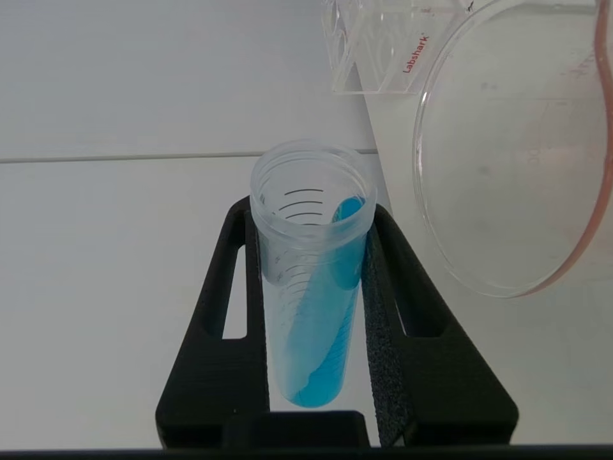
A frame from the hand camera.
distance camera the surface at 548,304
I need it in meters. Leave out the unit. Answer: 0.258
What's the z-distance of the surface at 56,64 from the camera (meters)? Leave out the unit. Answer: 0.418
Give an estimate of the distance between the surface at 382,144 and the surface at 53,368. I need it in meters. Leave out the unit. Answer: 0.370
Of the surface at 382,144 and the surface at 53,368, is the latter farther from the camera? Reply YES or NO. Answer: NO
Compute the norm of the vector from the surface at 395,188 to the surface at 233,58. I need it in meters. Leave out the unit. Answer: 0.236
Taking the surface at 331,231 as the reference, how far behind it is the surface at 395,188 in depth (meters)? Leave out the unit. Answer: 0.330
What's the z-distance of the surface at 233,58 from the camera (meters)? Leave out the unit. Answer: 0.466
